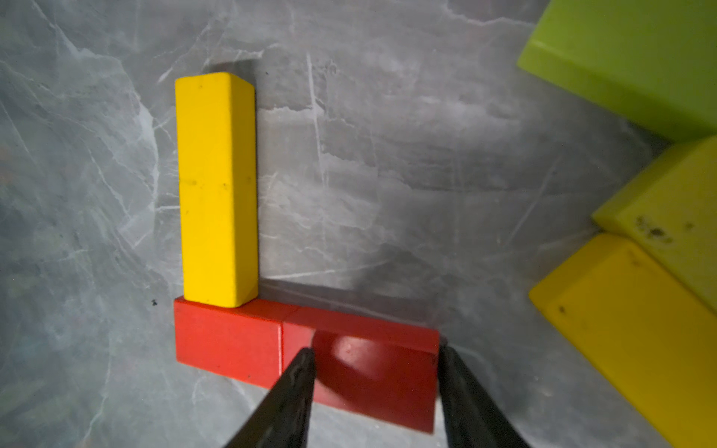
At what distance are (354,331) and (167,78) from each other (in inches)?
5.72

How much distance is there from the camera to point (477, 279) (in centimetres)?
9.2

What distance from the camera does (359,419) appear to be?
11.0 cm

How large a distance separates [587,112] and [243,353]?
5.91 inches

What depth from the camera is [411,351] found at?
0.085m

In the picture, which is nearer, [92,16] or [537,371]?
[537,371]

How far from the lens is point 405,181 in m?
0.096

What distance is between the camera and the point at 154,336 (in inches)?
5.65

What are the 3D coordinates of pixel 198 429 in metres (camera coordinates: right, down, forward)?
(-0.093, 0.108, 0.139)

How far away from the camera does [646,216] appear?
0.217 feet

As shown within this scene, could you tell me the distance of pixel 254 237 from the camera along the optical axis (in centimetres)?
11.4

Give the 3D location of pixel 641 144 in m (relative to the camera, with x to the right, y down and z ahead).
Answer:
(0.083, -0.021, 0.075)

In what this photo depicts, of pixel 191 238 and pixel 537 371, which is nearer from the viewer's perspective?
pixel 537 371

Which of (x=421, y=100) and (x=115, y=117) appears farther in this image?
(x=115, y=117)

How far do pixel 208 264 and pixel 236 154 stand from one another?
4.6 centimetres

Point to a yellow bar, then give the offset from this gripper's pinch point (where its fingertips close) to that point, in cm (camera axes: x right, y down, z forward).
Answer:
(217, 189), offset (-6.2, -6.2, 0.9)

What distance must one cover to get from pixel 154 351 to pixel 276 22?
17.5 cm

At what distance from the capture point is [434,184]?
0.093 metres
